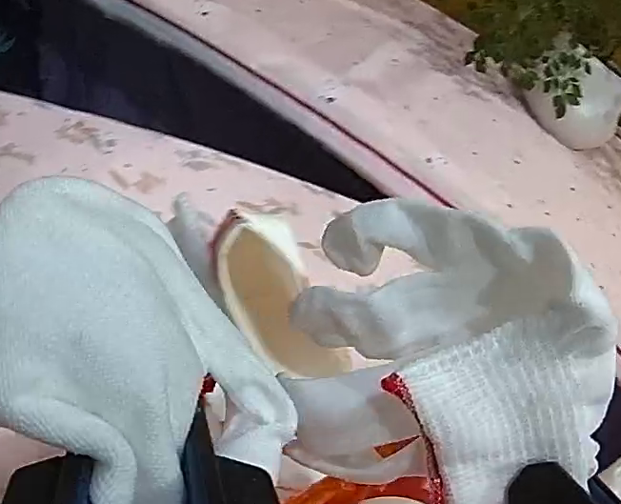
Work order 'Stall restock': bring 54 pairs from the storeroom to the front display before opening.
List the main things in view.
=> White gloves, a potted plant, pink-covered surfaces
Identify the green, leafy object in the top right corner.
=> It is a plant in a white pot.
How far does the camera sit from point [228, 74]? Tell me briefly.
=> Estimated at 0.511 metres.
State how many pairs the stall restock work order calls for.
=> 54 pairs
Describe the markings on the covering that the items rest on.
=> It has scattered brownish-grey blotches and small dark specks.
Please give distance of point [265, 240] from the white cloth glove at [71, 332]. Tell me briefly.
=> It comes to 0.124 metres.
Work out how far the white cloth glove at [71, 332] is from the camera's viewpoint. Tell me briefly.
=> Maybe 0.093 metres.
